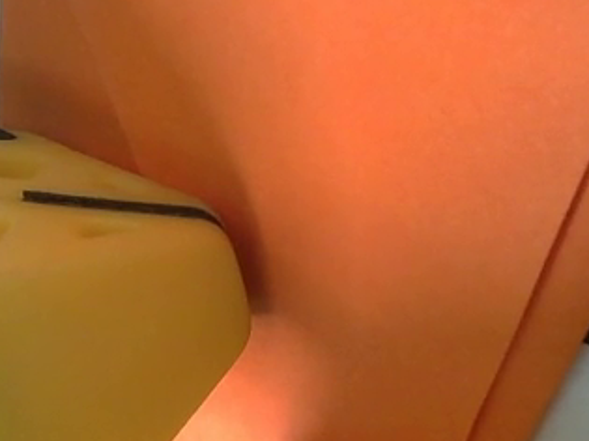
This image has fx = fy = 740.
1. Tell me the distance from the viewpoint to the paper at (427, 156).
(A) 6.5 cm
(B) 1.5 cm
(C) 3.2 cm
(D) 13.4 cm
(A) 6.5 cm
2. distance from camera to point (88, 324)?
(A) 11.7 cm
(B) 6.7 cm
(B) 6.7 cm
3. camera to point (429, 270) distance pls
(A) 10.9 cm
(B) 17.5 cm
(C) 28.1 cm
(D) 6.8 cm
(D) 6.8 cm
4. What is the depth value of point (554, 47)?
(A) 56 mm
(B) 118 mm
(A) 56 mm
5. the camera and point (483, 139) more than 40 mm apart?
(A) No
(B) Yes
(B) Yes
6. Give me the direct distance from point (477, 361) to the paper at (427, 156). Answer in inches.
0.8 in
